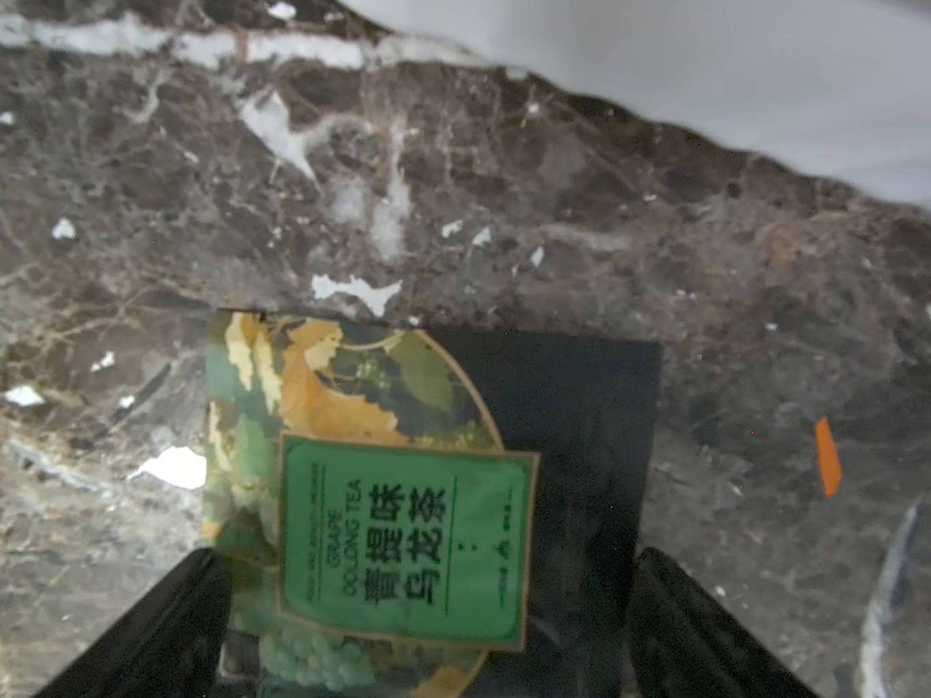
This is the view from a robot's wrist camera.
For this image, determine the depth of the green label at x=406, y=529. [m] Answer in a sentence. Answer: The camera is separated from the green label at x=406, y=529 by 0.089 m.
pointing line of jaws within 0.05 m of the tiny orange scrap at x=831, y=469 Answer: no
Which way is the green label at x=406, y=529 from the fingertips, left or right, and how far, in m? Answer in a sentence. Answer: The off-center distance of the green label at x=406, y=529 from the gripper centerline is 0.003 m left.
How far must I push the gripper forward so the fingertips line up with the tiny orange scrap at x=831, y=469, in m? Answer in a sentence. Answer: Depth-wise, along the approach, the tiny orange scrap at x=831, y=469 lies in front of the fingers by 0.010 m.
